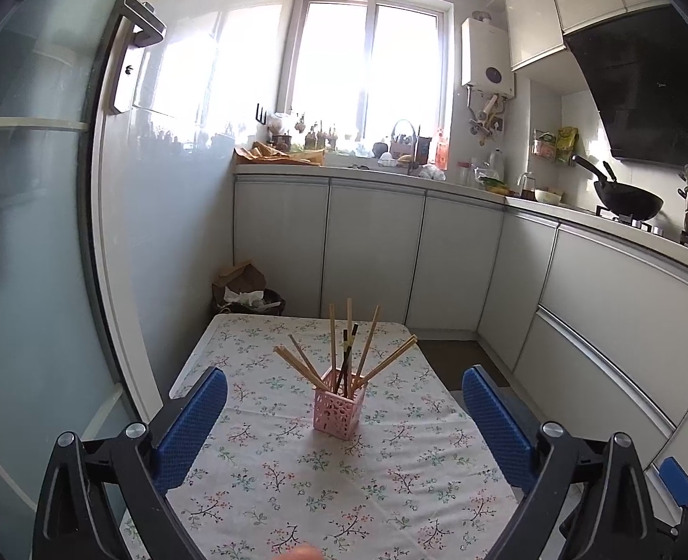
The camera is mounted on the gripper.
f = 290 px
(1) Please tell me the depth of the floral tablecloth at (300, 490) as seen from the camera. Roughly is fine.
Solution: About 0.35 meters.
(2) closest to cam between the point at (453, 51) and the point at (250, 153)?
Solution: The point at (250, 153), by the look of it.
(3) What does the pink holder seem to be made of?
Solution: It seems to be made of plastic.
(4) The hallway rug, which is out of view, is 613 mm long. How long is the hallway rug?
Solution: The hallway rug is 613 mm long.
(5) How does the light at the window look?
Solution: Very bright and overexposed
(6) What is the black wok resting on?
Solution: The black wok is on the stove.
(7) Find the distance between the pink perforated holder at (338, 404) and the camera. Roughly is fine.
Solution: Close to 0.45 meters.
